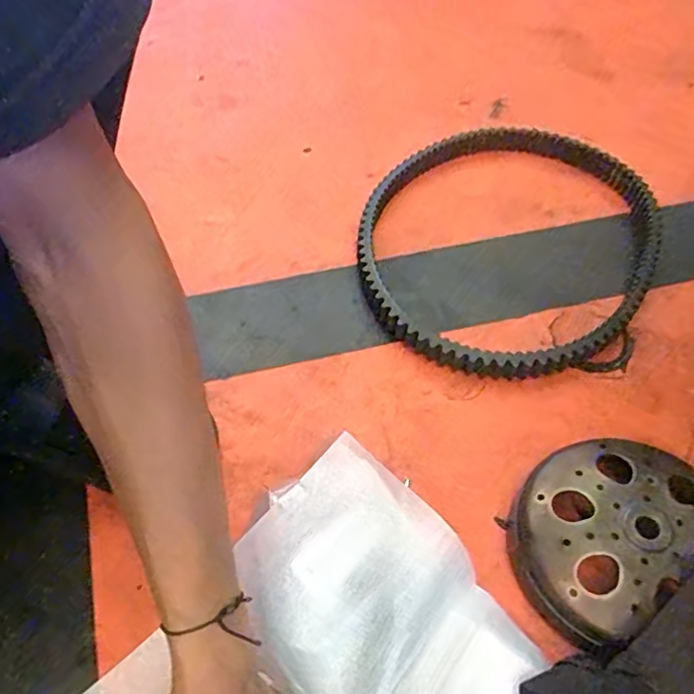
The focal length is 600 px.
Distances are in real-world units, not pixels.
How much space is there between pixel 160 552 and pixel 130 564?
0.556 ft

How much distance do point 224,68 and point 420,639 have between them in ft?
2.56

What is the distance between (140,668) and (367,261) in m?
0.39

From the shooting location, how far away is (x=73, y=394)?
27.8 centimetres

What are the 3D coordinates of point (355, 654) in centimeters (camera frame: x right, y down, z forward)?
(0.5, 19.6, 36.3)

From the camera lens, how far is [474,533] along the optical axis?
1.499 ft

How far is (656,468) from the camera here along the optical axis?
43.8cm

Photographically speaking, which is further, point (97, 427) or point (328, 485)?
point (328, 485)

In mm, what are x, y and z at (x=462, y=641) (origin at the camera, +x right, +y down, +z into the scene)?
(74, 189, 369)

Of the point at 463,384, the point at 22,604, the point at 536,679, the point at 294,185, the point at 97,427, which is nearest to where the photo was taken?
the point at 97,427

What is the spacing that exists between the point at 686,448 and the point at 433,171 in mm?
372

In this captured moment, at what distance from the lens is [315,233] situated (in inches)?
25.11

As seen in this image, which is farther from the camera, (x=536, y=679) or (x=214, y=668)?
(x=536, y=679)

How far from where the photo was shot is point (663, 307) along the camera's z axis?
1.982 feet

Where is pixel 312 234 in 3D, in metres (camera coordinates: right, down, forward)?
(-0.037, -0.116, 0.637)

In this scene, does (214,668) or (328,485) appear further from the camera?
(328,485)

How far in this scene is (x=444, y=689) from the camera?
357 millimetres

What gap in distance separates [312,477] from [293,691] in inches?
5.34

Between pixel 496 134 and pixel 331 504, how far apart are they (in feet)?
1.66

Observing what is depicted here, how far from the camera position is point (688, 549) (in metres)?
0.40

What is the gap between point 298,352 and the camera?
561mm

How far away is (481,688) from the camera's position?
36.0 centimetres

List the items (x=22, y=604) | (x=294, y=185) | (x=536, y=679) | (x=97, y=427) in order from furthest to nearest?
(x=294, y=185), (x=22, y=604), (x=536, y=679), (x=97, y=427)
